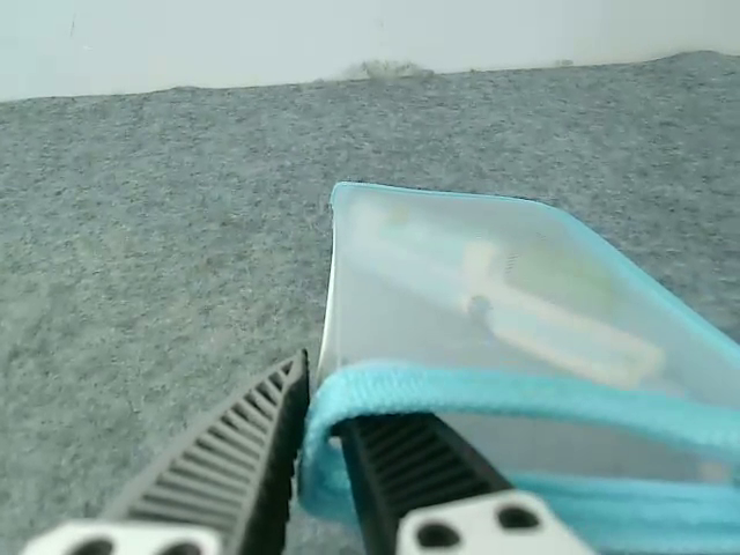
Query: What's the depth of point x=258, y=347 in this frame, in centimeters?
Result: Around 21 cm.
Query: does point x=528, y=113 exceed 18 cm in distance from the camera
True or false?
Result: True.
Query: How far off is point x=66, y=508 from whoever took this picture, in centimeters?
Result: Around 18 cm.
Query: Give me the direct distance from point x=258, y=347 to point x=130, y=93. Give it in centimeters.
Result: Around 25 cm.
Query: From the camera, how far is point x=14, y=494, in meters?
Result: Around 0.18 m.
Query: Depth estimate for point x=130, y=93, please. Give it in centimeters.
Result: Around 37 cm.
